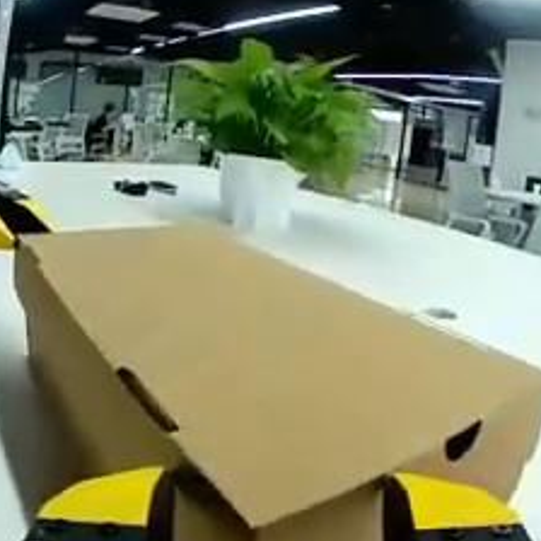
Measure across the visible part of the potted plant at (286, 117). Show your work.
Real size ≈ 26.0 cm
Edges: (217, 152), (349, 87)
Size in pixels = sqrt((349 - 217)^2 + (152 - 87)^2) = 147 px
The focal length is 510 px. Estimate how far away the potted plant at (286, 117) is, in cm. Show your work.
Distance = focal length * real size / size in pixels = 510 * 26.0 / 147 = 90.2 cm
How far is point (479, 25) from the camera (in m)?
4.487
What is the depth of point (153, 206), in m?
1.026
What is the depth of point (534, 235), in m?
1.173
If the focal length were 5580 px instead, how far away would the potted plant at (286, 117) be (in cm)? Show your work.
Distance = focal length * real size / size in pixels = 5580 * 26.0 / 147 = 986.9 cm
